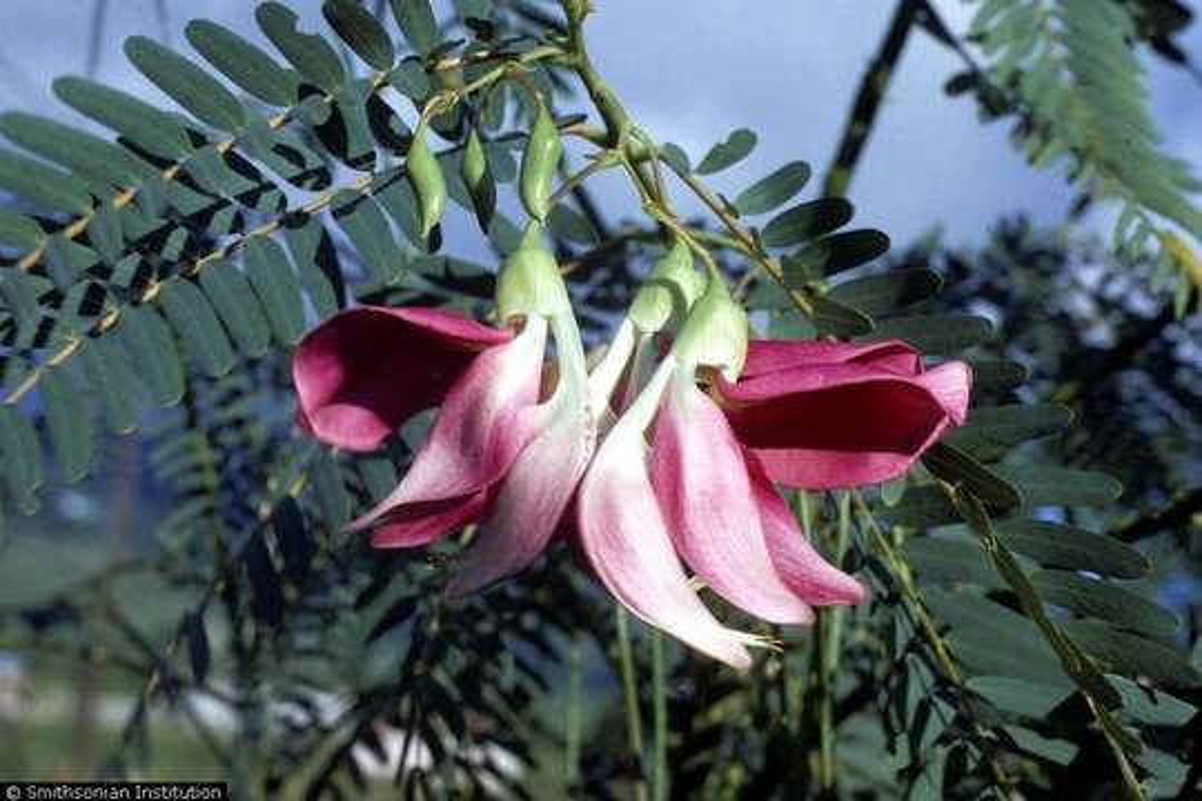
the pink flower located at (742,468) further than 170mm from cam

Yes.

depth of the flower cluster located at (628,439)

Around 430mm.

Roughly how far is the green leaflet located at (1071,548) from the pink flower located at (742,468) in the actual scene?

I get 95mm.

Estimate the distance from the camera to the curved pink petal located at (844,421).

Looks like 445mm.

